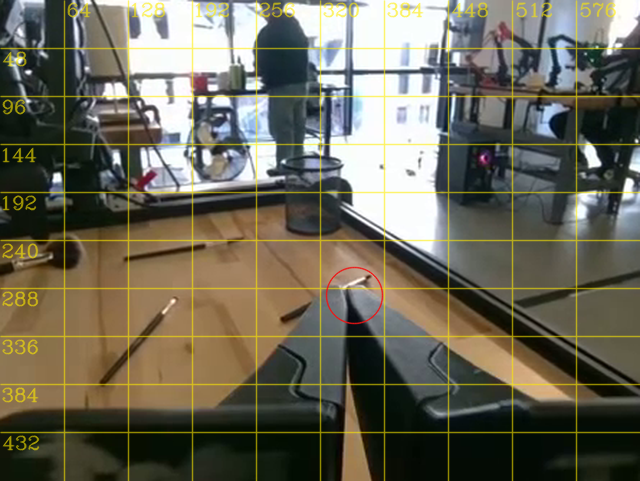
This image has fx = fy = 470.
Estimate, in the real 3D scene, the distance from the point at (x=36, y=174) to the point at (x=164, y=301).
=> It comes to 0.177 meters.
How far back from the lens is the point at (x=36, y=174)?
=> It's roughly 0.447 meters from the lens.
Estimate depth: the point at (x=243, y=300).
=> 0.499 meters from the camera.
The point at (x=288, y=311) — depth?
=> That's 0.478 meters.
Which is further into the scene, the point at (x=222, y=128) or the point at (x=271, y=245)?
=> Farther: the point at (x=222, y=128)
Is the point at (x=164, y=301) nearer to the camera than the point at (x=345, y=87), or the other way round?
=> The point at (x=164, y=301) sits closer.
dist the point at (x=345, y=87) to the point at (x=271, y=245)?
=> Around 4.081 meters, point to point.
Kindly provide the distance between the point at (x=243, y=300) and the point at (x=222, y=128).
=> approx 3.910 meters
